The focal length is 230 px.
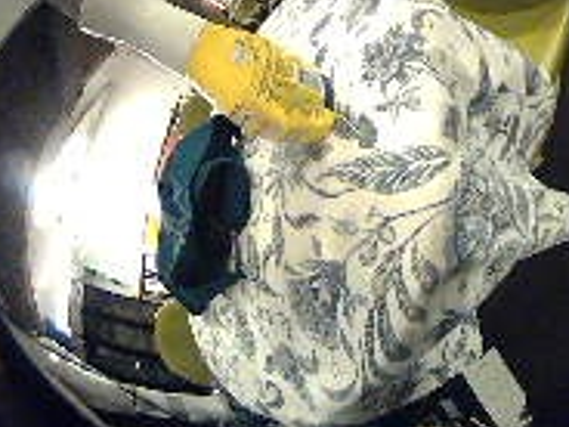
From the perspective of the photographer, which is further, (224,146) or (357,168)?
(224,146)

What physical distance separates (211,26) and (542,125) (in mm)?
550

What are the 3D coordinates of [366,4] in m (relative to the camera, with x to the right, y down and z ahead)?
(0.082, -0.233, 0.180)

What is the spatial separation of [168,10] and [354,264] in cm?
23.7

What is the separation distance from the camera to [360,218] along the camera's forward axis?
7.06 inches

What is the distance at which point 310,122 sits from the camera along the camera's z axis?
0.196m

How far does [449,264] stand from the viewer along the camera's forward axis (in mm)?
131

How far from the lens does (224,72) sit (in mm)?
158

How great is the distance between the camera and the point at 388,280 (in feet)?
0.510

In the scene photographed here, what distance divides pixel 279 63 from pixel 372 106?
0.093 meters

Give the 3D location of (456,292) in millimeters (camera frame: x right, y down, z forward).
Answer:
(109, 68, 144)

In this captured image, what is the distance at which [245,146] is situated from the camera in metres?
0.426

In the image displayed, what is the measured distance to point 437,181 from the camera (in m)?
0.124

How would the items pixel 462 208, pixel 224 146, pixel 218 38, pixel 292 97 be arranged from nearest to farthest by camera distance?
pixel 462 208 < pixel 218 38 < pixel 292 97 < pixel 224 146

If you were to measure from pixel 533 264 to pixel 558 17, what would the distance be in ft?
2.601

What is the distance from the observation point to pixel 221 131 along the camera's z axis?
0.401 metres

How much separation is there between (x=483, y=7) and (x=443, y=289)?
22.23 inches

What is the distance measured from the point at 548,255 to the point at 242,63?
992 mm

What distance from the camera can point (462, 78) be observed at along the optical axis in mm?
146

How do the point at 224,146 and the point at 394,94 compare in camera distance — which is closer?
the point at 394,94

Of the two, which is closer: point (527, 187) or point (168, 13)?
point (168, 13)

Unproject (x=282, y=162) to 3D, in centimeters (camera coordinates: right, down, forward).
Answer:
(-0.3, -6.1, 29.4)

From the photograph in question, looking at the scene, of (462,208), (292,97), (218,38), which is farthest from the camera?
(292,97)
